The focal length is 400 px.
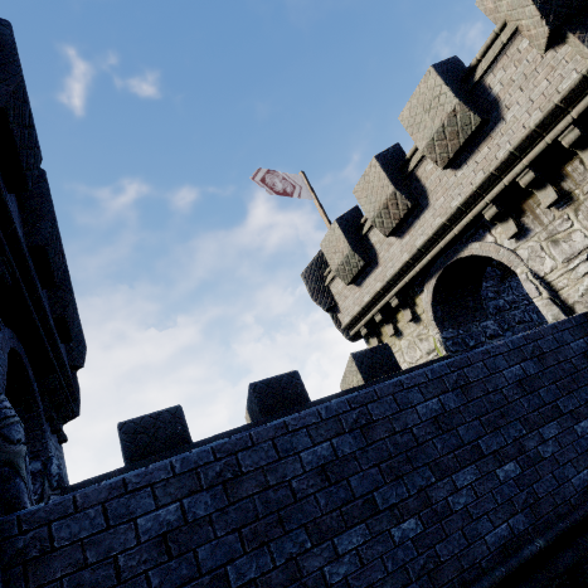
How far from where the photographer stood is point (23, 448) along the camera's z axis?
4218 millimetres

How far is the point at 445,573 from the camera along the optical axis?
4541 mm

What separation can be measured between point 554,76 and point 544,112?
60 centimetres

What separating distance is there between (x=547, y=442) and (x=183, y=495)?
5296mm

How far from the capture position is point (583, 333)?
7.70 meters

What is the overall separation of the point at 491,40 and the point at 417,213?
387 centimetres

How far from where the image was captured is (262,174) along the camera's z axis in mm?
15747

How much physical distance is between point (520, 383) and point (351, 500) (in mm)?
3603

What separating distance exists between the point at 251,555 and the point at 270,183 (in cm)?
1360

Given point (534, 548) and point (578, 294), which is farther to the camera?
point (578, 294)

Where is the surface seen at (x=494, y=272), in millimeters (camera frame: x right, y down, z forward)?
(7911, -798, 16400)

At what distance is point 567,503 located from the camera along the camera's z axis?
5.60 m

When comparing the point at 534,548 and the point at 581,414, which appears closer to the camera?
the point at 534,548

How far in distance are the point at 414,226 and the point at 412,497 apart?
25.4 feet

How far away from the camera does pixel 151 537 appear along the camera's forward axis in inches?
149

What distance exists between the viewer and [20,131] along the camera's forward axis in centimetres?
514

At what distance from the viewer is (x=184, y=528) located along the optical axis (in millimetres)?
3912

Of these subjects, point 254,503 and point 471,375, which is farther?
point 471,375

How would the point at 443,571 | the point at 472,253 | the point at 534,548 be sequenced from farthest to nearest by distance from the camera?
the point at 472,253 → the point at 534,548 → the point at 443,571

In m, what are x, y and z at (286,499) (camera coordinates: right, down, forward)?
(-0.09, 2.30, 4.39)

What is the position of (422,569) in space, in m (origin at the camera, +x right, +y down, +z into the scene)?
(1.45, 3.14, 4.48)

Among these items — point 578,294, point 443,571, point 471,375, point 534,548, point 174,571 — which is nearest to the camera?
point 174,571

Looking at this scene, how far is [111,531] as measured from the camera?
369 centimetres
